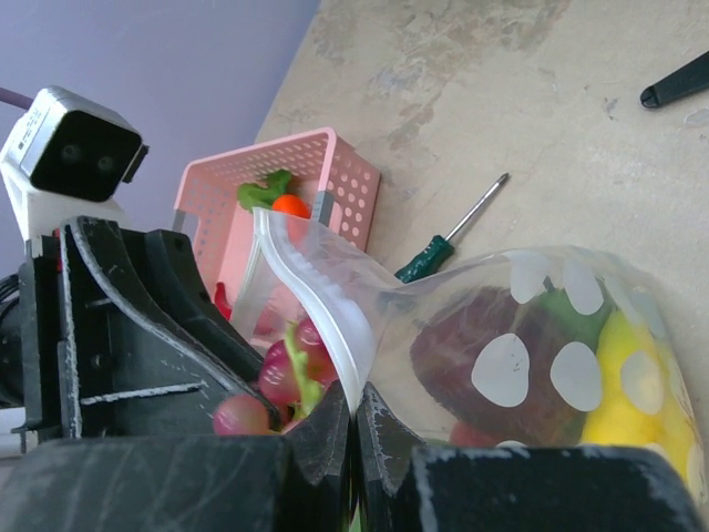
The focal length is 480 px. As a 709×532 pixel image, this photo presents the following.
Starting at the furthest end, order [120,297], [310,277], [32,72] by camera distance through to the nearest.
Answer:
[32,72] → [120,297] → [310,277]

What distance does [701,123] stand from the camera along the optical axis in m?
0.313

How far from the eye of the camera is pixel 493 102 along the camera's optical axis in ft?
1.423

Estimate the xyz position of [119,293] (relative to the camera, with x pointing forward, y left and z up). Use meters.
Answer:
(0.193, 0.094, -0.011)

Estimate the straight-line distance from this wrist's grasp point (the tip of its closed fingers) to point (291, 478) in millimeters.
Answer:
110

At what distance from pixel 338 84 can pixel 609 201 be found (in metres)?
0.379

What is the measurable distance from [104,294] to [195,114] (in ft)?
1.758

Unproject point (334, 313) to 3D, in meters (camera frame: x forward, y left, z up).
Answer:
(0.142, 0.006, -0.014)

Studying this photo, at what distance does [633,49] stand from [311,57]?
1.404 feet

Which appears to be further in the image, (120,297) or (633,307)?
(633,307)

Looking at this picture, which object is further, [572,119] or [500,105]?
[500,105]

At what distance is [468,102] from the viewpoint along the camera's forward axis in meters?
0.454

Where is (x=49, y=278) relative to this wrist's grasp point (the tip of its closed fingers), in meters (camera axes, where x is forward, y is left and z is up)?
(0.054, 0.126, 0.032)

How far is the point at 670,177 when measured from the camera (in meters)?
0.317

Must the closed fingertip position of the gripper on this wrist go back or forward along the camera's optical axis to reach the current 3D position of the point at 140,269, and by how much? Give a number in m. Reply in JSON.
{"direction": "forward", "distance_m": 0.083}

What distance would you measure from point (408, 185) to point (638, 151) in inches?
8.08

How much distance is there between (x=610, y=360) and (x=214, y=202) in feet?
1.807

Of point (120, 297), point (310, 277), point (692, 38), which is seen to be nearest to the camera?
point (310, 277)

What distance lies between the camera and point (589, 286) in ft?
0.901

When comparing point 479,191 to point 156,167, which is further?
point 156,167

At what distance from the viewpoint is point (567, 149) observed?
373 millimetres

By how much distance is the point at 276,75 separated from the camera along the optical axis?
716 millimetres

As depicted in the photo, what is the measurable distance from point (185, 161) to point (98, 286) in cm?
53.2

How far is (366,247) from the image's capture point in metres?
0.494

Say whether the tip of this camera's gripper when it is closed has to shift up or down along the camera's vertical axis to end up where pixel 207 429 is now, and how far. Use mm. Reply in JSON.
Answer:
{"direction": "down", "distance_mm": 22}

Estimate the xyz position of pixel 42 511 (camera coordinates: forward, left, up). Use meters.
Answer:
(0.030, 0.020, -0.016)

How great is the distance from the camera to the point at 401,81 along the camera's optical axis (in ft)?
1.728
